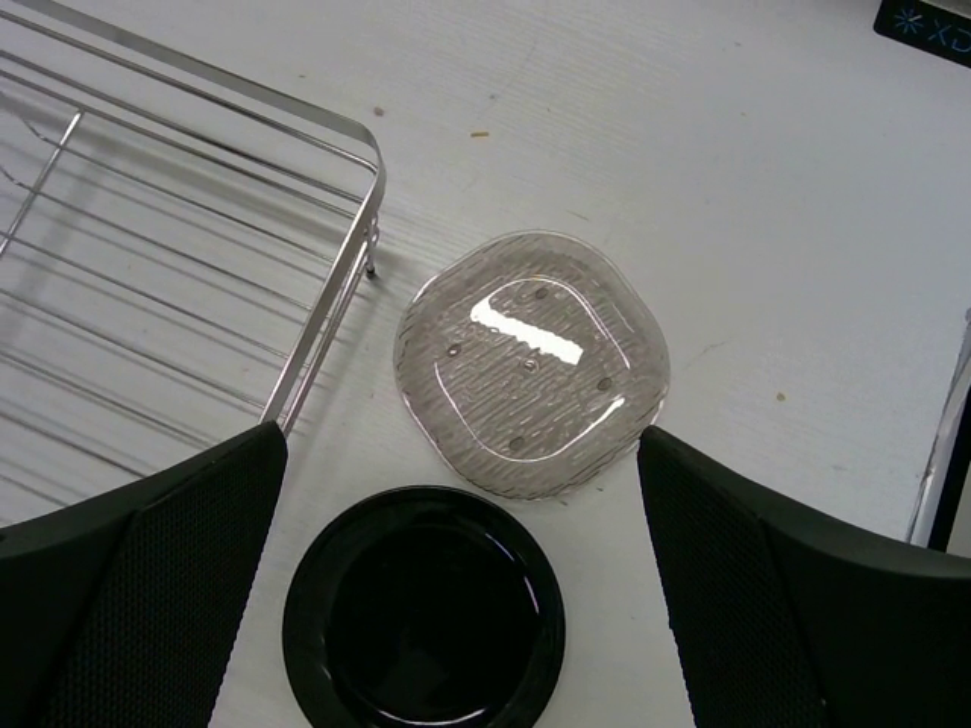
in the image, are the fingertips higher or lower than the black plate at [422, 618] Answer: higher
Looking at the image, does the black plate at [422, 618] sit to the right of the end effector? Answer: no
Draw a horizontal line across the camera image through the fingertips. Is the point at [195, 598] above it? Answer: no
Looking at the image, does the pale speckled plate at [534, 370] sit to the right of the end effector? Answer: yes
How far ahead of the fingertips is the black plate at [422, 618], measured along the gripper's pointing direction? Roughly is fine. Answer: 18 millimetres
